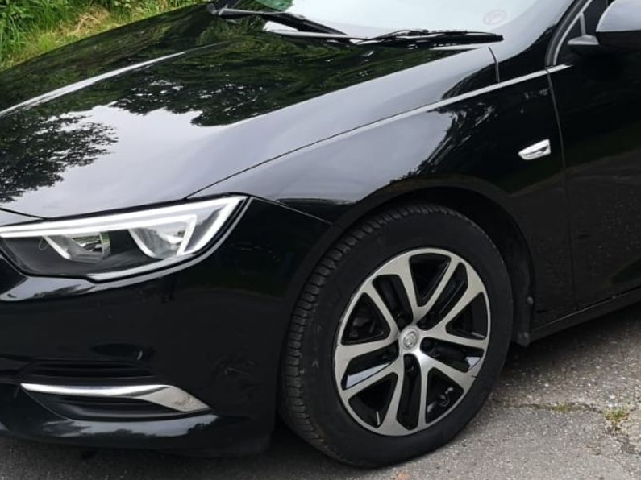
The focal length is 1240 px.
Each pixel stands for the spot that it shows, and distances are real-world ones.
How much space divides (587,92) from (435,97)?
51 cm

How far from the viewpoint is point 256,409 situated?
10.2 feet

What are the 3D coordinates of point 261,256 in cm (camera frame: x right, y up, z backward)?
(-14, -4, -300)

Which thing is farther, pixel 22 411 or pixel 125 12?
pixel 125 12

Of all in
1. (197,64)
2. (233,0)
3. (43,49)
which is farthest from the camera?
(43,49)

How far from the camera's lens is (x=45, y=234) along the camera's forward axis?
302cm

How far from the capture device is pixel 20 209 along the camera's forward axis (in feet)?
10.1

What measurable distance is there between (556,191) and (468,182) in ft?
1.09

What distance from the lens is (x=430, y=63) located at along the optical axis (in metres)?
3.42

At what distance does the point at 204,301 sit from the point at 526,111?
1.06 m

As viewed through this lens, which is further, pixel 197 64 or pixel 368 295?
pixel 197 64

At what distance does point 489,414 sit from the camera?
142 inches

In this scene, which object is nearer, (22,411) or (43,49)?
(22,411)

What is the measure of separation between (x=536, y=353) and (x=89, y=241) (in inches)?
64.0

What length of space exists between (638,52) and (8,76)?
2.03m

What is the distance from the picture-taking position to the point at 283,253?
302cm

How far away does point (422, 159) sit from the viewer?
3.20 metres

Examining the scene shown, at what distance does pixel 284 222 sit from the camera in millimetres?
3022

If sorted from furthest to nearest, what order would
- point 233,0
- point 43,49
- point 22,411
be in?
1. point 43,49
2. point 233,0
3. point 22,411

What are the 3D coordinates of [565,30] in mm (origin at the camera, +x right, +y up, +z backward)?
(710, 609, -3518)

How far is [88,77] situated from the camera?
386 centimetres

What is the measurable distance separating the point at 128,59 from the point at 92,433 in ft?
4.55

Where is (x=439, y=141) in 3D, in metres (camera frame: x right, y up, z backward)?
(0.31, 0.26, -3.25)
